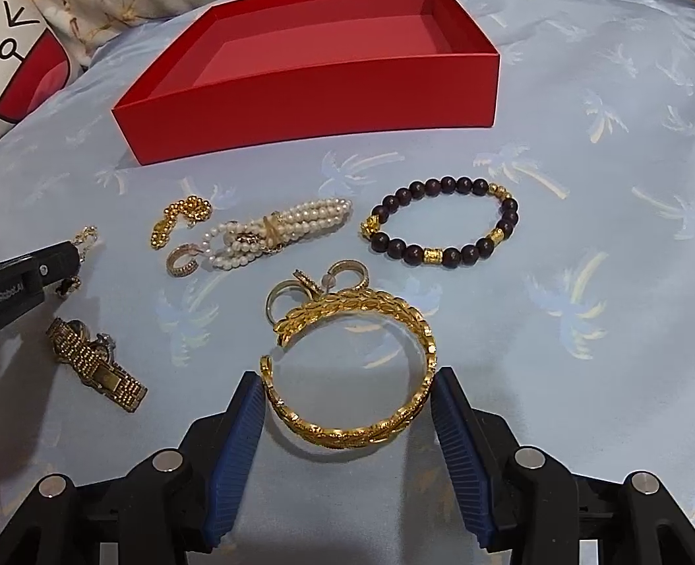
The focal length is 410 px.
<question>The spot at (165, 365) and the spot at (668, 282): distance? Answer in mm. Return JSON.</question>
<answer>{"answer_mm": 223}</answer>
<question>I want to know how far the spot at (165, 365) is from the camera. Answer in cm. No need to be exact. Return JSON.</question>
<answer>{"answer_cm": 15}</answer>
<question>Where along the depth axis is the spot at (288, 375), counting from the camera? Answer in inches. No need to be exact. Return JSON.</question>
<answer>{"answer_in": 6}</answer>
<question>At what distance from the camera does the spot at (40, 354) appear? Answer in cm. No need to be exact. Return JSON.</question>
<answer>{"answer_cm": 16}</answer>
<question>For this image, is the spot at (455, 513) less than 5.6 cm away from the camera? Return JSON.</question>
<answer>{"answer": false}</answer>
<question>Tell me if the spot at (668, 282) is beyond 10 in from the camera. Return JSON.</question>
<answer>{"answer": false}</answer>
